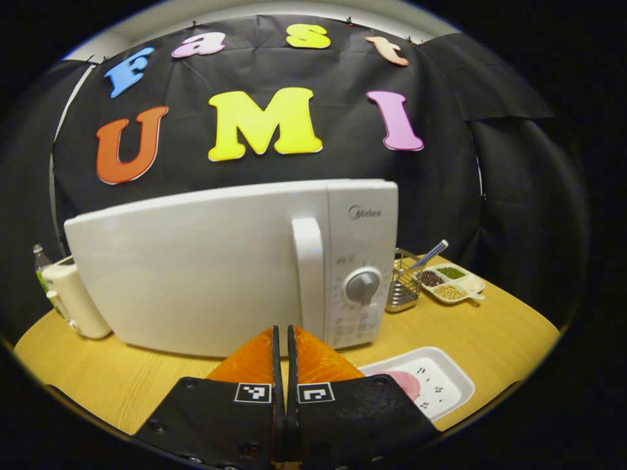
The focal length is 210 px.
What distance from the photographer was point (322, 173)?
2.021ft

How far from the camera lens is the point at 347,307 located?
0.22m

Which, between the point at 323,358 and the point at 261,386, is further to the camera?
the point at 323,358

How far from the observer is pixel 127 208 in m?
0.15

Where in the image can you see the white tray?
(428,384)

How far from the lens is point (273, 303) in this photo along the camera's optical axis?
0.20m

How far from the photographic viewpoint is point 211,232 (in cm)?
16.5

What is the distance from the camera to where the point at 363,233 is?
19.4 cm

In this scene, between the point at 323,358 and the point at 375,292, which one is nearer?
the point at 323,358

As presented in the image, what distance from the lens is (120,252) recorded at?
5.94 inches

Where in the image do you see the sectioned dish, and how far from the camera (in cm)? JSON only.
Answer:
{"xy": [454, 284], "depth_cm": 37.3}

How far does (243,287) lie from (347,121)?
656 mm

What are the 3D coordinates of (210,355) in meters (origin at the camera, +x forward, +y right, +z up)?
(0.218, -0.137, -0.191)

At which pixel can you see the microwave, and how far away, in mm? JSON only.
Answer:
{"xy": [212, 274], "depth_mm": 177}

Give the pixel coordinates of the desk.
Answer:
(134,384)

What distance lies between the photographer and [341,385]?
6.2 cm

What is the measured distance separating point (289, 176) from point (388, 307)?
483mm

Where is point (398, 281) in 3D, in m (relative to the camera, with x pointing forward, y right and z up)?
(0.345, 0.153, -0.092)

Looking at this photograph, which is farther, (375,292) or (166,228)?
(375,292)

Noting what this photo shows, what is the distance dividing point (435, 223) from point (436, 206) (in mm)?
70

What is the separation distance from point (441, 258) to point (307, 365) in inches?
22.50
